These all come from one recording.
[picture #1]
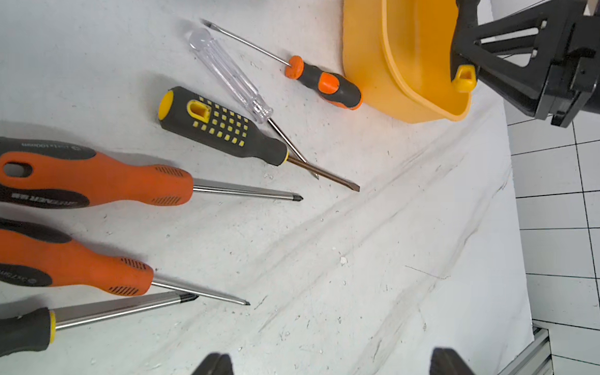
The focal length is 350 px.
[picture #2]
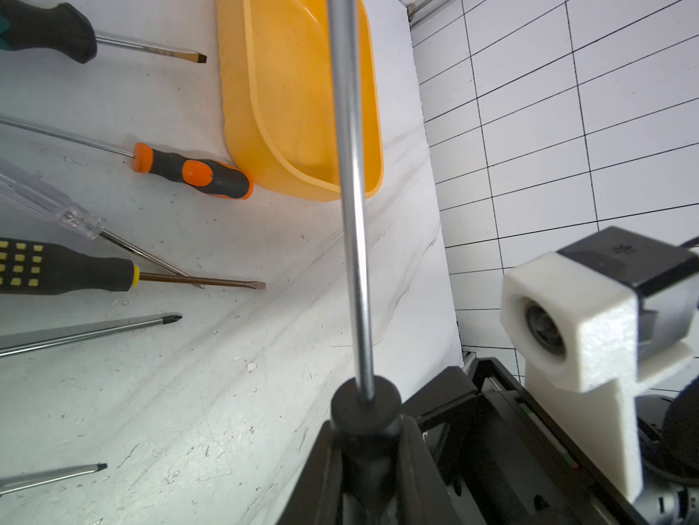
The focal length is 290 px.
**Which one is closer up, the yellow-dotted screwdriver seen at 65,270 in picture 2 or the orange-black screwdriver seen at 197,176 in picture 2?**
the yellow-dotted screwdriver

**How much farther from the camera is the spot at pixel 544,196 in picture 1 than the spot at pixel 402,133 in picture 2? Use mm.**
124 millimetres

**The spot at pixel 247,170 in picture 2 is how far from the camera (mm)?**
roughly 254 millimetres

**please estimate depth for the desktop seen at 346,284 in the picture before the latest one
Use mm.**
roughly 324 millimetres

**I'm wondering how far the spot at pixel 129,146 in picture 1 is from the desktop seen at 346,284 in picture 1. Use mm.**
roughly 211 millimetres

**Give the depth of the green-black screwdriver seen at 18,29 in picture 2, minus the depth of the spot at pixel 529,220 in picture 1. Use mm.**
-514 millimetres

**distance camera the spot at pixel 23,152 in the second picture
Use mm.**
roughly 168 millimetres

